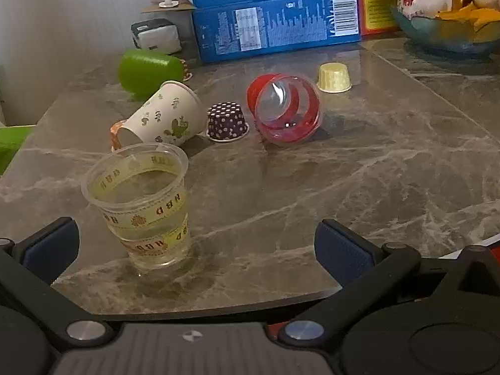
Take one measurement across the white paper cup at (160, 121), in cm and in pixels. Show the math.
Actual size ≈ 6.0 cm
Edge pixels: (143, 104), (182, 143)
Size in the image = √((182 - 143)² + (143 - 104)²) = 55 px
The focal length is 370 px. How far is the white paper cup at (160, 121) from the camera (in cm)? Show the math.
Depth = focal length × actual size / size in the image = 370 × 6.0 / 55 = 40.4 cm
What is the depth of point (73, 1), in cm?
87.8
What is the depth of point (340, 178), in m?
0.328
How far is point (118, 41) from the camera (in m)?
0.930
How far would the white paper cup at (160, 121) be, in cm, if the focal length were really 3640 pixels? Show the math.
Depth = focal length × actual size / size in the image = 3640 × 6.0 / 55 = 397.1 cm
